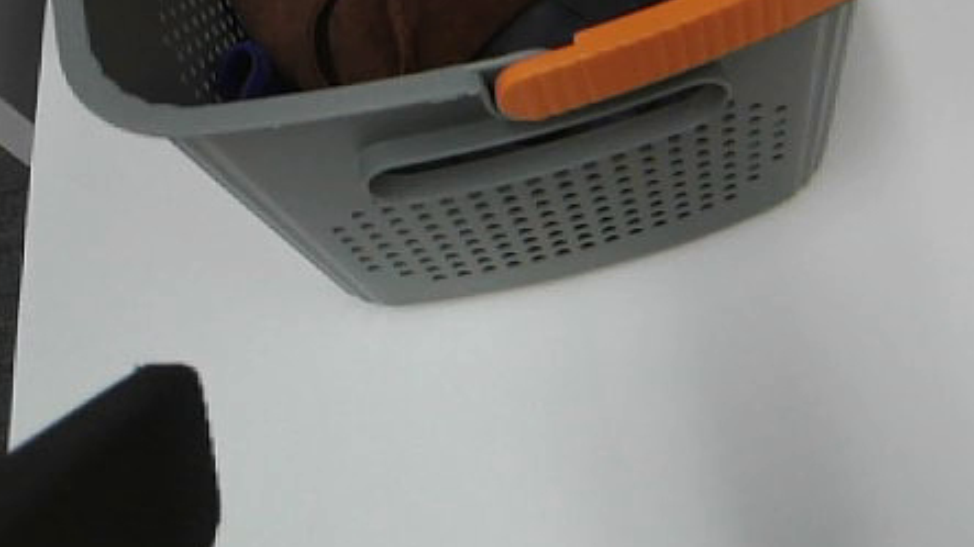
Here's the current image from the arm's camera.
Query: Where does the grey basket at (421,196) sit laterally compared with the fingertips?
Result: Left: 2.6 inches.
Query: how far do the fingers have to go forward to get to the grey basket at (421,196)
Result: Around 9.0 inches.
